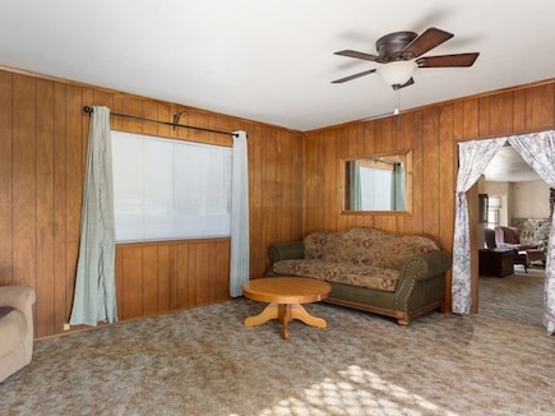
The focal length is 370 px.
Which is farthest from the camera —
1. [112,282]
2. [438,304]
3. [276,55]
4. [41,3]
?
[438,304]

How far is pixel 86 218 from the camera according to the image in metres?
3.48

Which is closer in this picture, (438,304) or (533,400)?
(533,400)

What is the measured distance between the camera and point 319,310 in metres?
4.46

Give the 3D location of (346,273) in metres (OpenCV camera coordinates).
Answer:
(0.76, 0.75, 4.36)

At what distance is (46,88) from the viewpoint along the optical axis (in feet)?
10.8

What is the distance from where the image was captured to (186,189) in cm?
444

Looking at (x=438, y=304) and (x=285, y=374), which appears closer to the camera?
(x=285, y=374)

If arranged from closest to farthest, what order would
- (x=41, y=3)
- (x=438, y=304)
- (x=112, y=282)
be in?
1. (x=41, y=3)
2. (x=112, y=282)
3. (x=438, y=304)

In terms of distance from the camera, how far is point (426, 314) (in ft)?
14.5

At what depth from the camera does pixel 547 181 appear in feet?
13.3

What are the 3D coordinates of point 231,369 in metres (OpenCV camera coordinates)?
(-0.35, 1.20, 2.75)

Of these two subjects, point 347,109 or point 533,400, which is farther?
point 347,109

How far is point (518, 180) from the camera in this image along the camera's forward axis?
10.8 meters

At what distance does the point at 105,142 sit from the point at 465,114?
3989 mm

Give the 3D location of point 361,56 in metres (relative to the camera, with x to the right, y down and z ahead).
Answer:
(0.55, -1.02, 2.57)

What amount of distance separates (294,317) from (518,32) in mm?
2910

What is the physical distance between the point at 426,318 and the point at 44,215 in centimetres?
409

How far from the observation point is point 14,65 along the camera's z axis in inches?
120

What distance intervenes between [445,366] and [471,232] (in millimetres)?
2086

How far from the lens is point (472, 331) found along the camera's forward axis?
388cm

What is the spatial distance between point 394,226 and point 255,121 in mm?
2354

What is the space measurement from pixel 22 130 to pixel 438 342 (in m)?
4.22
